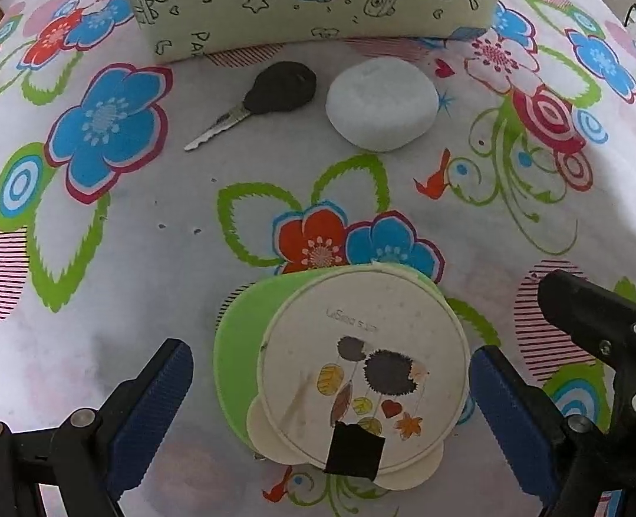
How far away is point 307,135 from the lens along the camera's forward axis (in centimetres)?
16.3

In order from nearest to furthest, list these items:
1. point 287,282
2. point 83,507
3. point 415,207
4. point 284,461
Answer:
point 83,507 < point 284,461 < point 287,282 < point 415,207

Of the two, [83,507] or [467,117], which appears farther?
[467,117]

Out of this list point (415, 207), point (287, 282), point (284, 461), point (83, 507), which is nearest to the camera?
point (83, 507)

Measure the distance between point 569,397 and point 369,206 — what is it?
12.9 cm

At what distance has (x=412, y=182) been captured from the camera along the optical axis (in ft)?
0.513

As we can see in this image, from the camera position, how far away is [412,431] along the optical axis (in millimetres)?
109

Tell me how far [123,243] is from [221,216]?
48 millimetres

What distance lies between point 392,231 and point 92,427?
129 mm

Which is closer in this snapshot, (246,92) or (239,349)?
(239,349)

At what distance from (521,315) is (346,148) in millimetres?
109

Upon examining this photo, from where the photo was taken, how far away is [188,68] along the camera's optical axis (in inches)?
6.96

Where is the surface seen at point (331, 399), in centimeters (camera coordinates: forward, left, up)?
(11.3, -0.4, -4.6)

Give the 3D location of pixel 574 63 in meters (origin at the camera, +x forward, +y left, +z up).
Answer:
(0.193, -0.193, 0.145)

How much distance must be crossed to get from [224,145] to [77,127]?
9.6 centimetres

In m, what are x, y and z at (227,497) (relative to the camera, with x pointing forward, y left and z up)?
(0.116, 0.036, -0.094)

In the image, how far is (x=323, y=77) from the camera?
17.4 cm

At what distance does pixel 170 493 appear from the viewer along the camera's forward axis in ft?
0.378

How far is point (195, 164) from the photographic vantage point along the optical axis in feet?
0.516

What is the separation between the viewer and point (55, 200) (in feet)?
0.496

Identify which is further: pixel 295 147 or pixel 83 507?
pixel 295 147

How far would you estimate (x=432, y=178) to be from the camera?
6.19 inches

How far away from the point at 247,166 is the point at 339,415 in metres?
0.110
